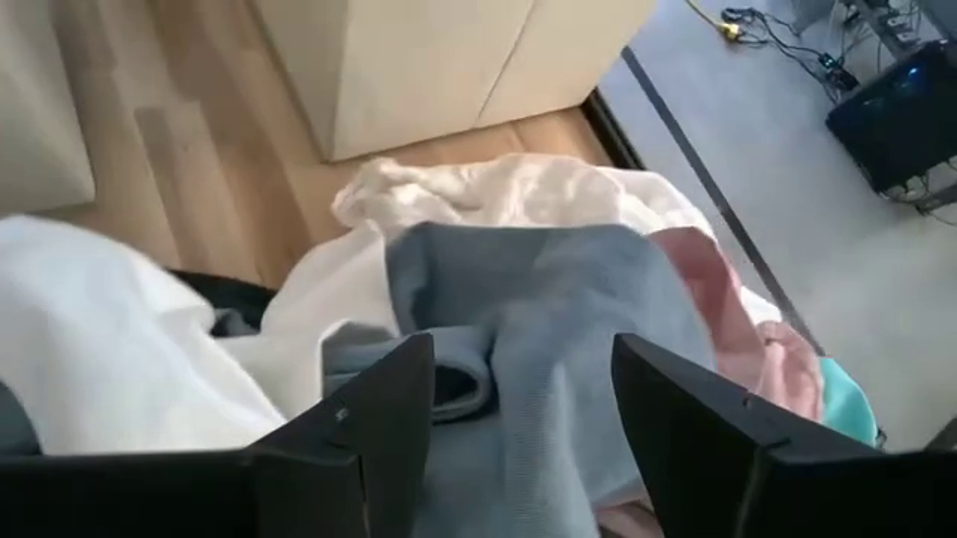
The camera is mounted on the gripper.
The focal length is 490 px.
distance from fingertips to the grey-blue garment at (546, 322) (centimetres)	8.2
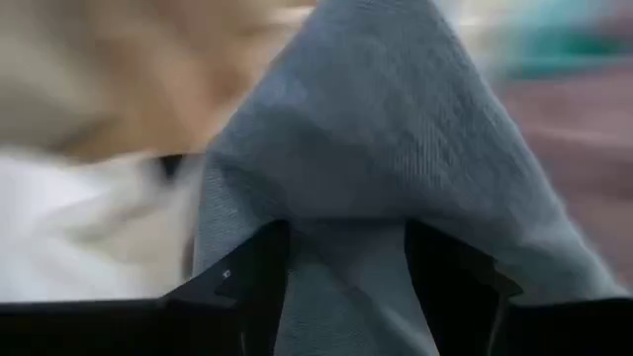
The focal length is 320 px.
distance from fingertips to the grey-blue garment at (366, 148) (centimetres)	3.2
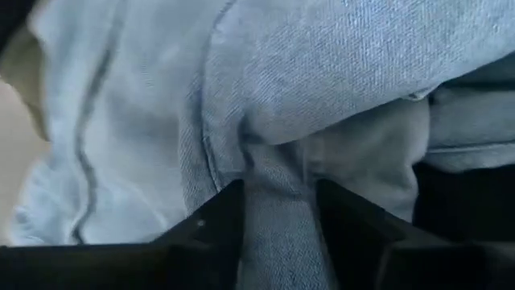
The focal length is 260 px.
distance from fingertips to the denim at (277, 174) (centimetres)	1.0
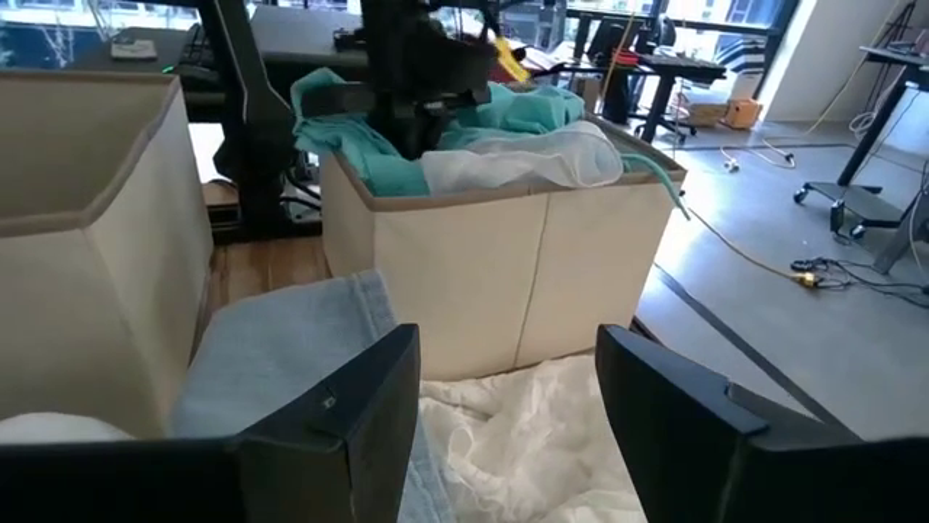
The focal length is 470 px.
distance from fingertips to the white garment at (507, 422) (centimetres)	28.7
